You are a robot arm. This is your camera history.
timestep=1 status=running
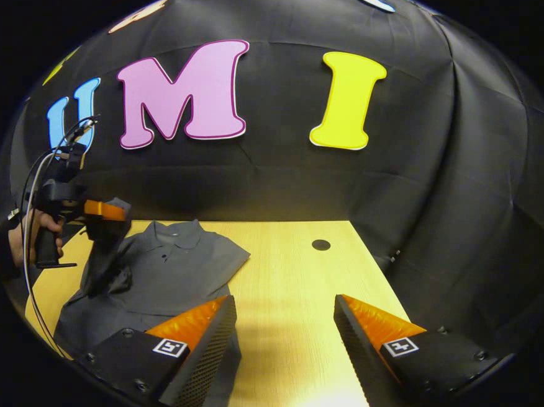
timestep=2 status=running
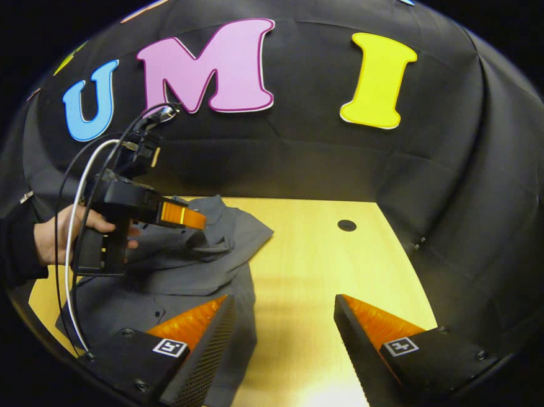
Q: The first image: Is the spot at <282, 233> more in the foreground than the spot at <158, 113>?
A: no
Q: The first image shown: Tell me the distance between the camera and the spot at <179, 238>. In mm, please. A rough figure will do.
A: 564 mm
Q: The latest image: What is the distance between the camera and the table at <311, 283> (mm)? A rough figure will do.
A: 354 mm
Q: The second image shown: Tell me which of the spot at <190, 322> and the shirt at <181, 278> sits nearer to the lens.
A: the spot at <190, 322>
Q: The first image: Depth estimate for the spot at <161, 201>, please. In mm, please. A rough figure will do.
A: 580 mm
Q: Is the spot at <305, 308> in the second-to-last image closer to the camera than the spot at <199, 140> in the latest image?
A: yes
